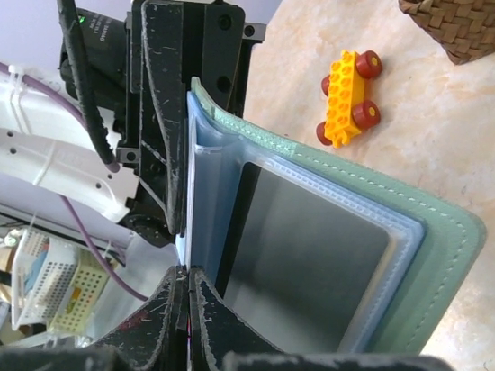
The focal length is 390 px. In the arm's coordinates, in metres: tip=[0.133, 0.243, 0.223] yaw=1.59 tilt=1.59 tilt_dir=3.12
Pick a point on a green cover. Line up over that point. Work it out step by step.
Green cover: at (456, 231)
Where the gripper would land: (254, 297)
Offset right in the picture ≈ 0.080 m
Offset up in the picture ≈ -0.023 m, ignoring height (the point only appears above the landing spot because of the viewpoint)
Picture right, in the arm's axes = (cos(yaw), sin(yaw)) = (cos(1.59), sin(1.59)) = (-0.019, 1.000)
Picture up, in the arm's axes = (-sin(yaw), cos(yaw)) = (-1.000, -0.019)
Move = offset right × picture right + offset up × picture up = 0.080 × (-0.019, 1.000) + (-0.023) × (-1.000, -0.019) = (0.021, 0.080) m
Target = tip + move = (0.133, 0.243) + (0.021, 0.080) = (0.154, 0.323) m
Length of the move = √(0.021² + 0.080²) = 0.083 m
Lined up before the move (within 0.02 m)? 0.083 ≥ 0.02, so no
